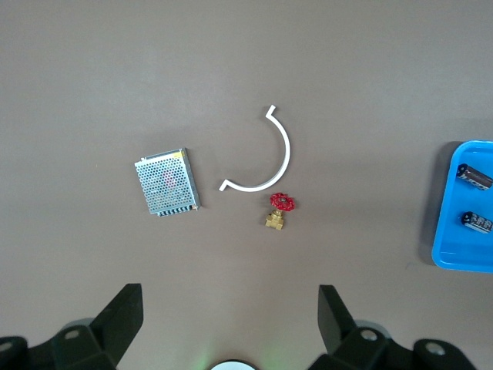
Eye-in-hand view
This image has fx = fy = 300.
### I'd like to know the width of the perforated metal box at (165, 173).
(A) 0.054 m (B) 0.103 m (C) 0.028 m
(B) 0.103 m

